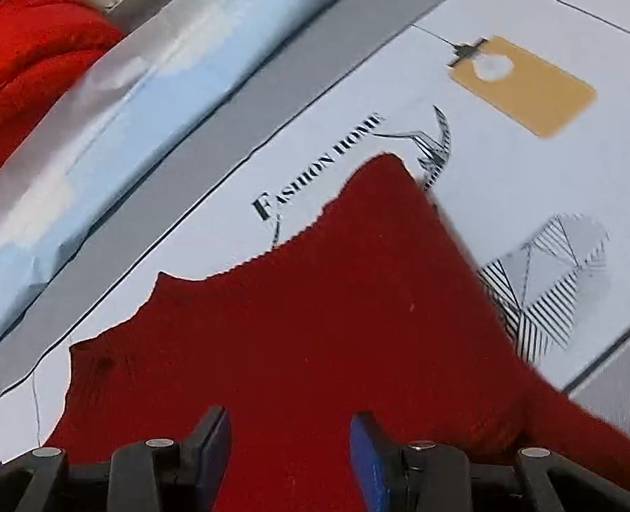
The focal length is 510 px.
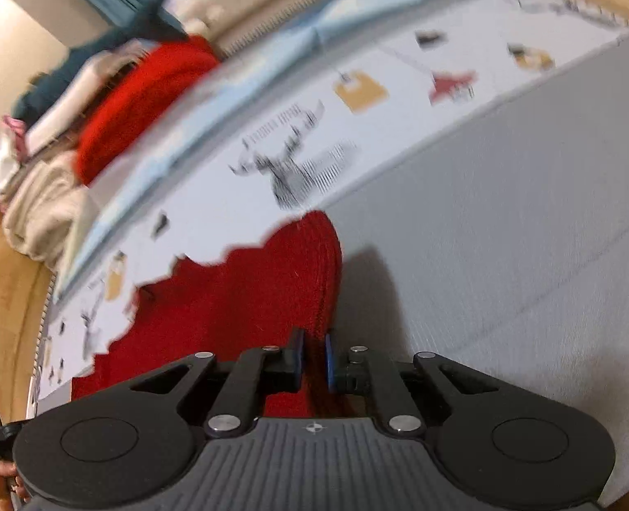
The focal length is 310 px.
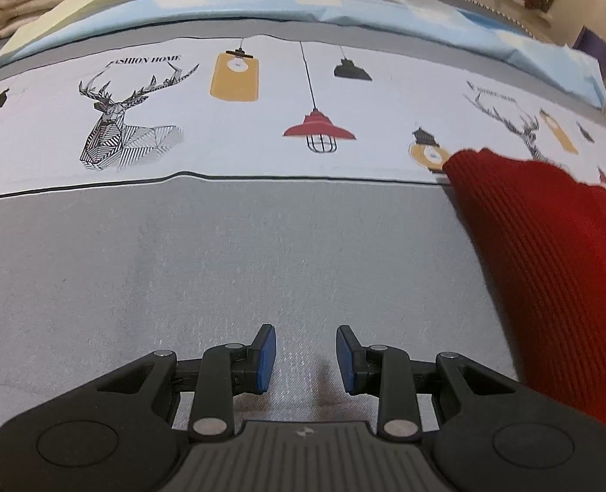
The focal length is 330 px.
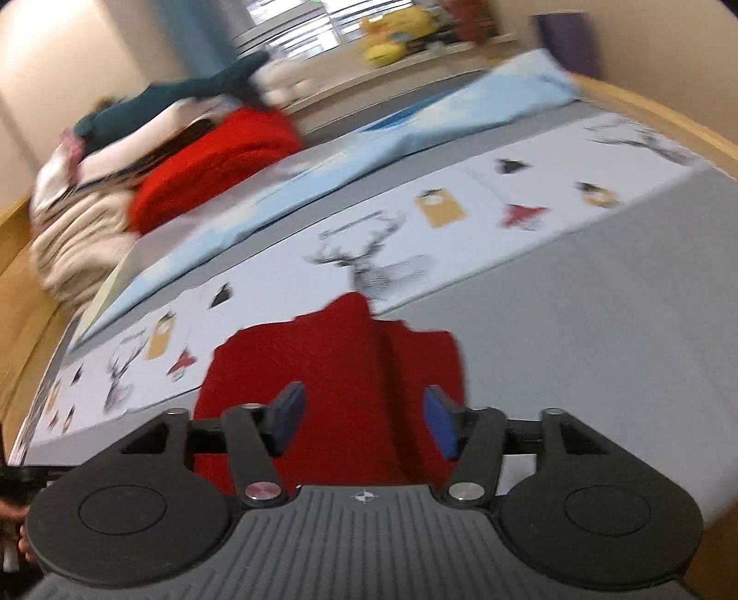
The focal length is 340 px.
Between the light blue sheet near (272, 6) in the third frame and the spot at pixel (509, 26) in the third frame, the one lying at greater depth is the spot at pixel (509, 26) in the third frame.
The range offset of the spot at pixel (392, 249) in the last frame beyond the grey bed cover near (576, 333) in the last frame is 21.2 cm.
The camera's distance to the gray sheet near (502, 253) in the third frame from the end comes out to 20.2 cm.
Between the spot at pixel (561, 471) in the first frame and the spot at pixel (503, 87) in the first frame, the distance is 31.7 cm.
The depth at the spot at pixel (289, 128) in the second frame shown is 45.3 cm.
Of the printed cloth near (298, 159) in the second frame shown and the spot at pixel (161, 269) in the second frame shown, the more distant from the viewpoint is the spot at pixel (161, 269) in the second frame shown.
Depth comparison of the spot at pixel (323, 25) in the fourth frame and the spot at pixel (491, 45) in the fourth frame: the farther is the spot at pixel (323, 25) in the fourth frame.
